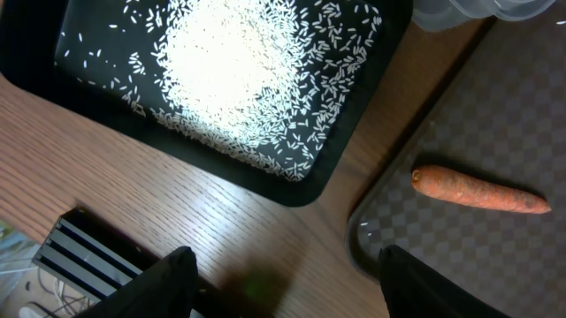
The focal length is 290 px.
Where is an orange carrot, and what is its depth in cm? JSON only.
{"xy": [445, 185], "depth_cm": 23.7}
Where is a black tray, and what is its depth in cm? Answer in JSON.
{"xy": [32, 17], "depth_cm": 22.2}
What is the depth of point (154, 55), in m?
0.248
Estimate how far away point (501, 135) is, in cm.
25.4
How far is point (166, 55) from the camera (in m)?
0.247
